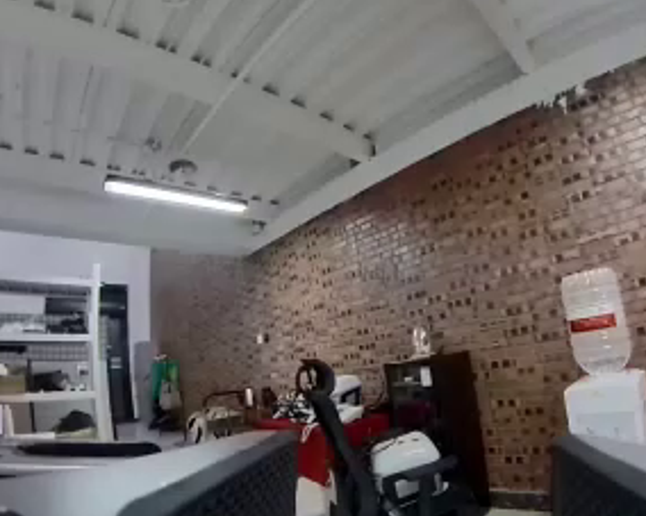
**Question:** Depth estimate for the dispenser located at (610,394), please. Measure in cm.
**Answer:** 91.6 cm.

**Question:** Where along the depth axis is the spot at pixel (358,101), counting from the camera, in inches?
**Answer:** 95.7 in.

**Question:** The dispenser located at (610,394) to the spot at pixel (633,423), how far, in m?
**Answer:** 0.142 m.

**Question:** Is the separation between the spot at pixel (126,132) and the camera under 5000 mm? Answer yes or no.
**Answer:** Yes.

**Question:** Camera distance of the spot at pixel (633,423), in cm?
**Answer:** 82.5 cm.

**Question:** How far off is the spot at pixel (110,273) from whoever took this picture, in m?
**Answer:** 7.389 m.

